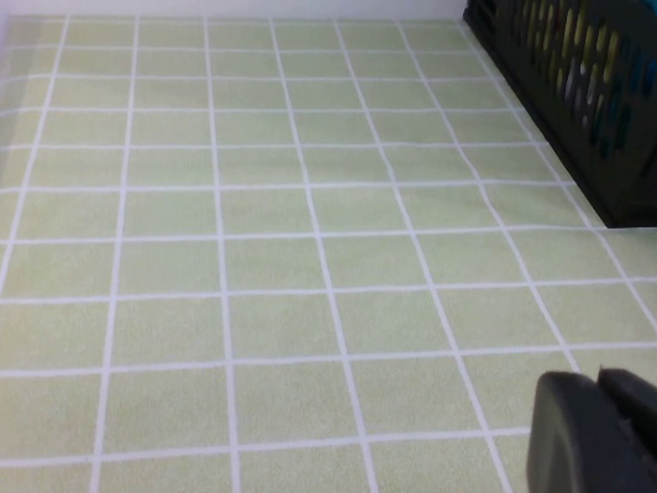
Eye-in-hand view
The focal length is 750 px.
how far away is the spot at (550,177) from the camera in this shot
about 44.2 centimeters
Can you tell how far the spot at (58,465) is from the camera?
about 27.4 centimeters
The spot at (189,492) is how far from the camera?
about 27.1 centimeters
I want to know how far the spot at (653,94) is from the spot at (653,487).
about 33.3 centimeters
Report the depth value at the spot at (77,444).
about 28.1 centimeters
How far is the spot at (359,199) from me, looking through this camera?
about 40.9 centimeters
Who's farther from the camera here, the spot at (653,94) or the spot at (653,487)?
the spot at (653,94)
